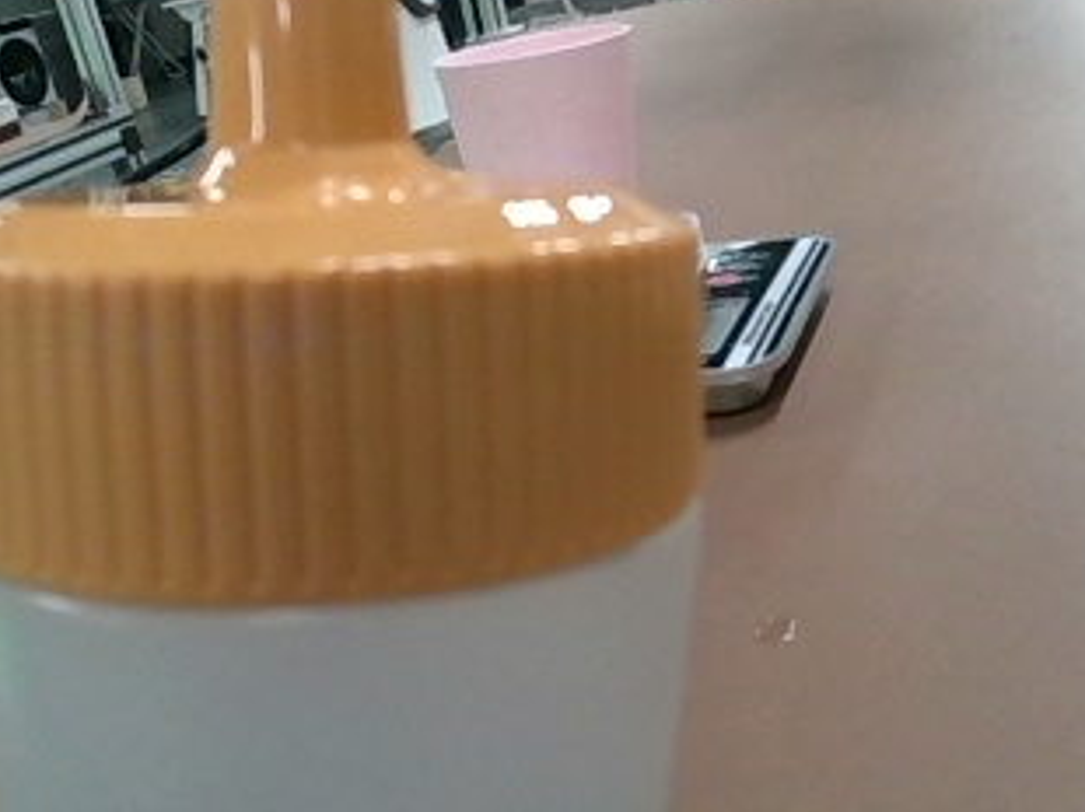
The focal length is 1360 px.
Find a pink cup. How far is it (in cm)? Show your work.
Pixel: (537, 99)
Edges: (449, 103), (631, 103)
Span in pixels = 631 - 449 = 182 px
True span ≈ 6.8 cm
Distance from the camera = focal length * true span / span in pixels = 1360 * 6.8 / 182 = 50.8 cm
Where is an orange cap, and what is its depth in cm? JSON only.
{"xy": [341, 372], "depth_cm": 8.2}
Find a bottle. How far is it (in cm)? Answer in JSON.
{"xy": [316, 449], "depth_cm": 8.3}
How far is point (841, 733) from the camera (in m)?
0.289
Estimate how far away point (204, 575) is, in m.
0.086
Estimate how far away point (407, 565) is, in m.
0.086
